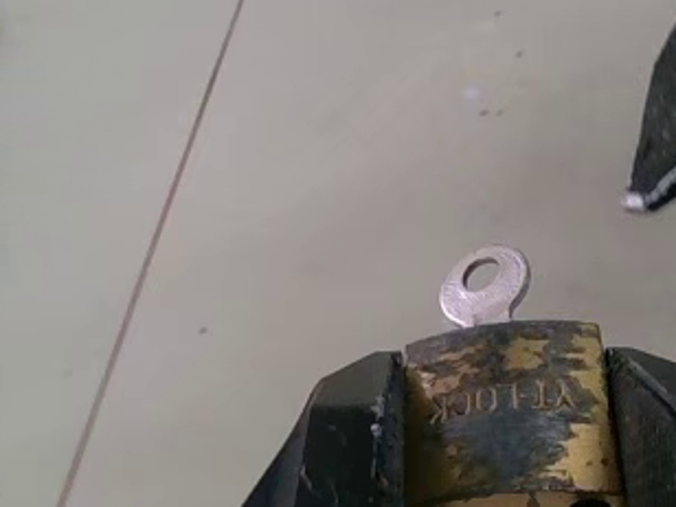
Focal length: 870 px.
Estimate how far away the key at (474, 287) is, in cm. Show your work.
True size ≈ 1.1 cm
Opposite edges: (440, 293), (529, 279)
Apparent size = √((529 − 440)² + (293 − 279)²) = 90 px
Depth = focal length × true size ÷ apparent size = 870 × 1.1 ÷ 90 = 10.6 cm
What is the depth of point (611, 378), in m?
0.10
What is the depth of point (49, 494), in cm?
21.8
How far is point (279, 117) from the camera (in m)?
0.29
